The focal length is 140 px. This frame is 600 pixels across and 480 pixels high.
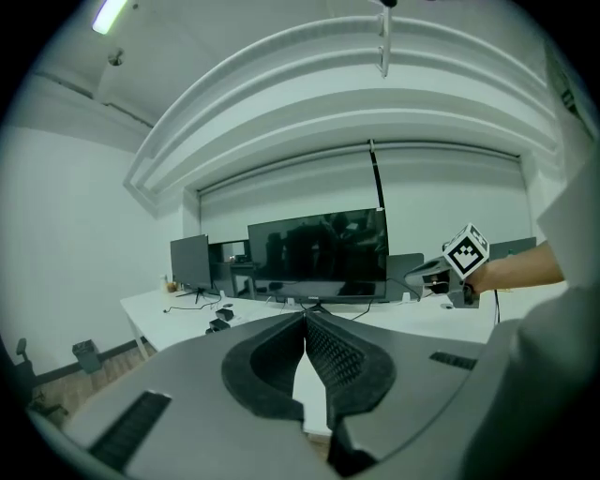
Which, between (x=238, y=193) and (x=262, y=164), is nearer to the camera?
(x=262, y=164)

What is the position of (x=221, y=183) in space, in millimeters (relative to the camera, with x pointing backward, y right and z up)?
(-1233, -790, 570)

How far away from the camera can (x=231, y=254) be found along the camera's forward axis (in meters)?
1.27

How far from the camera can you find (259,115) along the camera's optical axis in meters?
0.78

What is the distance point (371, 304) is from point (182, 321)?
1.03m

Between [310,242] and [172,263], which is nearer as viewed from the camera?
[310,242]

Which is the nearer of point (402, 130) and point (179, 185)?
point (402, 130)

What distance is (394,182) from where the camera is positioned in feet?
2.76

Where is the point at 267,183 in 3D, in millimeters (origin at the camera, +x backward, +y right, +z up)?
(-1123, -287, 485)

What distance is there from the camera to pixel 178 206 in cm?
122.3

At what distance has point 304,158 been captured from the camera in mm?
991

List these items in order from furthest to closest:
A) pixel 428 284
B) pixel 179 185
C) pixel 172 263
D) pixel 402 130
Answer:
pixel 179 185 → pixel 172 263 → pixel 402 130 → pixel 428 284

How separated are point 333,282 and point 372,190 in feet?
2.31

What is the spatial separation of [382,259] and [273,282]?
0.51m

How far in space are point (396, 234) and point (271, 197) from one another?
0.98m

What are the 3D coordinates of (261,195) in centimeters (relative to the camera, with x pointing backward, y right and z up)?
(-114.3, -34.5, 38.6)

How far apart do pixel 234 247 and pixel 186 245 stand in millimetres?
430

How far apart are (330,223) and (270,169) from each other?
2.740ft

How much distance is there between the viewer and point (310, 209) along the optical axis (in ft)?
3.36

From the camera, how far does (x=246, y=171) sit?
45.25 inches

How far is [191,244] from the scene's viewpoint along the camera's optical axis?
34.88 inches

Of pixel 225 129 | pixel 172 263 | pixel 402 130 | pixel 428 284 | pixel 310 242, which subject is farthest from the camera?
pixel 172 263

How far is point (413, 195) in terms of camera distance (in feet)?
2.64
